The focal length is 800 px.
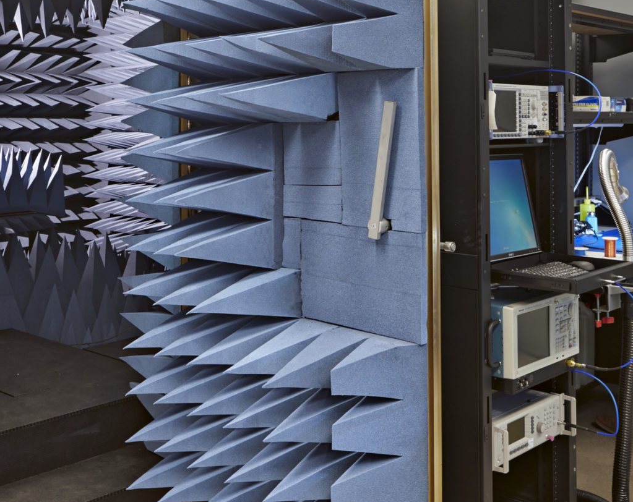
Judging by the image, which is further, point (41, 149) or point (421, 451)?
point (41, 149)

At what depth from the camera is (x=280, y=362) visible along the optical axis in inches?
100

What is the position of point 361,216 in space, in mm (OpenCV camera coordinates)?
(137, -106, 2452)

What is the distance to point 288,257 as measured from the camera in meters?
2.75

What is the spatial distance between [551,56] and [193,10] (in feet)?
4.09

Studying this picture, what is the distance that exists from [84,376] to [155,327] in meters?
0.38

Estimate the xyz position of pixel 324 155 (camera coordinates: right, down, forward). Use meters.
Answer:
(0.03, -0.31, 2.57)

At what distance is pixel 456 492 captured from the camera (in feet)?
8.38

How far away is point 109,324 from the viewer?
3.17 m

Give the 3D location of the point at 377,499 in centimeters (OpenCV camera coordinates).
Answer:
(18, 72, 234)

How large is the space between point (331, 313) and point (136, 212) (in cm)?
99

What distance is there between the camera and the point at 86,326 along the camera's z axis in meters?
3.13

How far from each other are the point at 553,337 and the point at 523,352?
0.19m

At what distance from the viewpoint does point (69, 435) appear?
10.1ft

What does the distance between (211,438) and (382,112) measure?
1.27 meters

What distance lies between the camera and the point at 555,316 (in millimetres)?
2667

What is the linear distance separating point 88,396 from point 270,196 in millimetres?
1086

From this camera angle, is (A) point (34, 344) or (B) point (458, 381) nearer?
(B) point (458, 381)

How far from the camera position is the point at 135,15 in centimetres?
308

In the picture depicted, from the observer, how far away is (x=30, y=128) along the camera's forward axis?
9.38 ft
